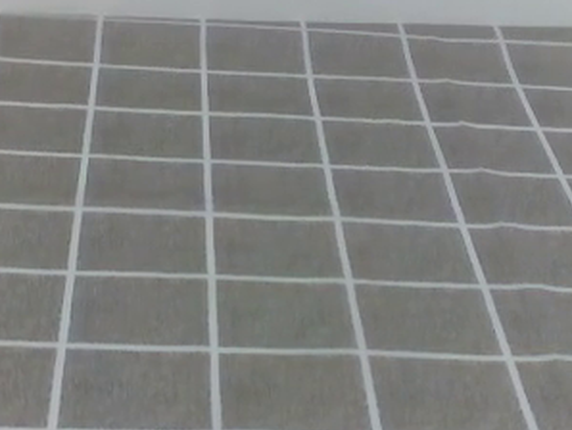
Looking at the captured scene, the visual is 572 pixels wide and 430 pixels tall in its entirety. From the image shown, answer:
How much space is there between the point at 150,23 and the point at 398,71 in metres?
0.123

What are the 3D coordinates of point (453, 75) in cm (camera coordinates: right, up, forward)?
(7.8, 6.4, 55.6)

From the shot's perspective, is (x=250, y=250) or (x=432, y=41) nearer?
(x=250, y=250)

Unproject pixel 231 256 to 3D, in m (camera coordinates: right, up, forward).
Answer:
(-0.020, -0.015, 0.414)

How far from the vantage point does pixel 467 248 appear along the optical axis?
17.05 inches

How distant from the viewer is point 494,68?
566mm

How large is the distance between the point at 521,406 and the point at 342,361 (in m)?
0.057

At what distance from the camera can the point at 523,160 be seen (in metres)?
0.493

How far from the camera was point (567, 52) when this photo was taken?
0.588 m

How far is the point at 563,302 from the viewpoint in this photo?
41.2cm

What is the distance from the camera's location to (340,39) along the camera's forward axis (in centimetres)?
57.8

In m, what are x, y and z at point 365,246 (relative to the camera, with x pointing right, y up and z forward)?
(0.029, -0.012, 0.428)

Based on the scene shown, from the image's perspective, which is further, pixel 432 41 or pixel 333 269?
pixel 432 41

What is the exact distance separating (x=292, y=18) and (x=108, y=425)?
304 millimetres

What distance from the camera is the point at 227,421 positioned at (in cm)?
34.1

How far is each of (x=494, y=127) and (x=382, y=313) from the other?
0.498ft

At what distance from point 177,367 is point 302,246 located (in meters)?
0.084

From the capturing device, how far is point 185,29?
573mm

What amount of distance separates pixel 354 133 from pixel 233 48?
0.091 meters

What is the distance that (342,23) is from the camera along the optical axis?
0.594m
